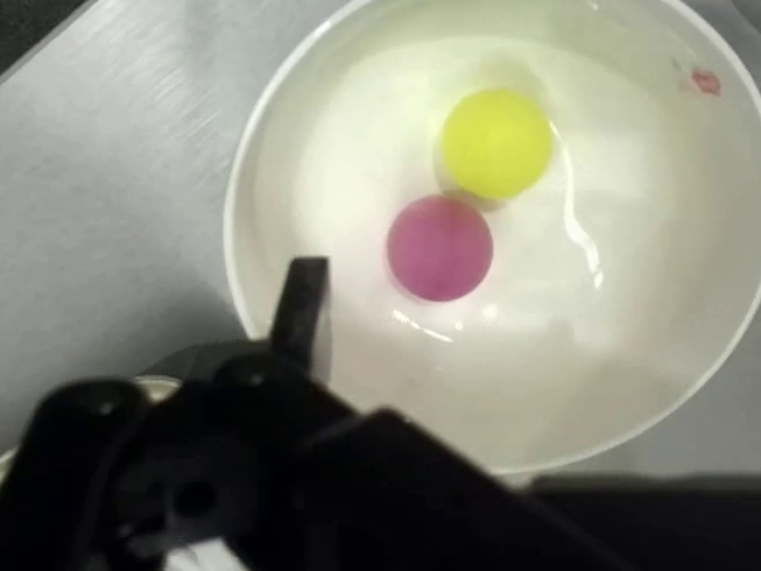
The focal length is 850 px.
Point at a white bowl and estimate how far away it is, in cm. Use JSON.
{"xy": [755, 268], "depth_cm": 27.7}
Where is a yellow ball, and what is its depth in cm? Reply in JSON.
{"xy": [497, 145], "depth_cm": 29.2}
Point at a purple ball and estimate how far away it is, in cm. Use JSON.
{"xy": [442, 249], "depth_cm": 31.1}
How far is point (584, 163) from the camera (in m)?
0.33
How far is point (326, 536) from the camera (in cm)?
9.6
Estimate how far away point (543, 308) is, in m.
0.33
